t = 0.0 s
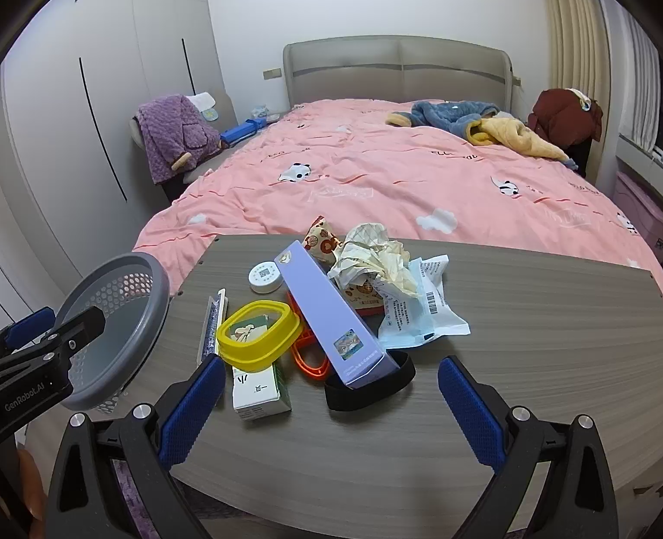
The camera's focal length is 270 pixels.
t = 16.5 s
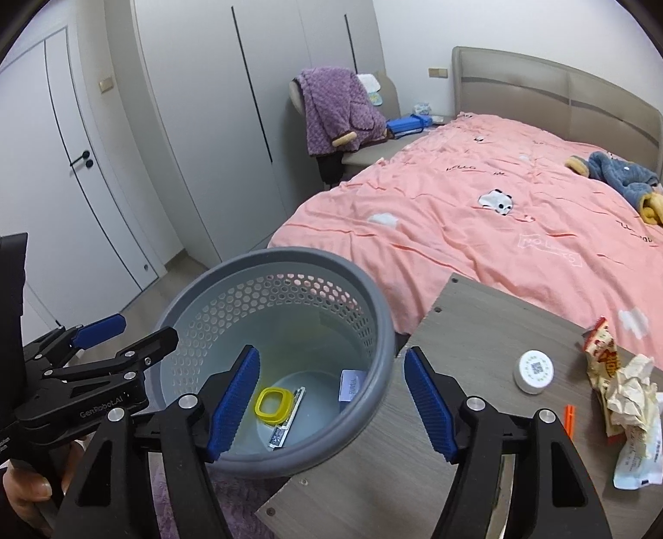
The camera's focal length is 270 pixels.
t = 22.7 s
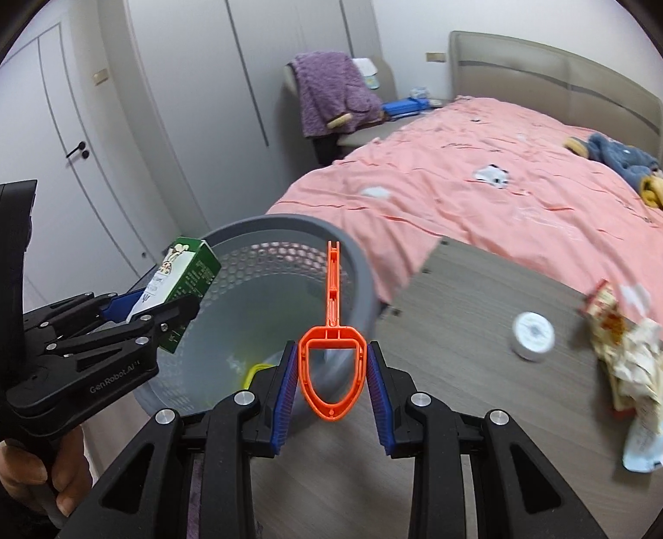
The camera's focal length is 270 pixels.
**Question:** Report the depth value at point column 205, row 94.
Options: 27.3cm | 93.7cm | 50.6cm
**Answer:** 93.7cm

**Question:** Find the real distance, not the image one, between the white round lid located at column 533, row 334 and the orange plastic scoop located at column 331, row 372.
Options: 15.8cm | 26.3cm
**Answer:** 15.8cm

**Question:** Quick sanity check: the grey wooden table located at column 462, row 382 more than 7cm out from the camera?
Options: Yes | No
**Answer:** Yes

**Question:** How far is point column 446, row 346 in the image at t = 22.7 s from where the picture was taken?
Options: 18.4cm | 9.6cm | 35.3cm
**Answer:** 18.4cm

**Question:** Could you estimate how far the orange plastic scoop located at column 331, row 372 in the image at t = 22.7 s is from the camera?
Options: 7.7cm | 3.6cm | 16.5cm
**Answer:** 16.5cm

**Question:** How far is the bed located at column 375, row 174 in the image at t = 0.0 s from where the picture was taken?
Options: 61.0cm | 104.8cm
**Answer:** 61.0cm

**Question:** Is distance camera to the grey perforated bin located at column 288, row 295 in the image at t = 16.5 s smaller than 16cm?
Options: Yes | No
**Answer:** No

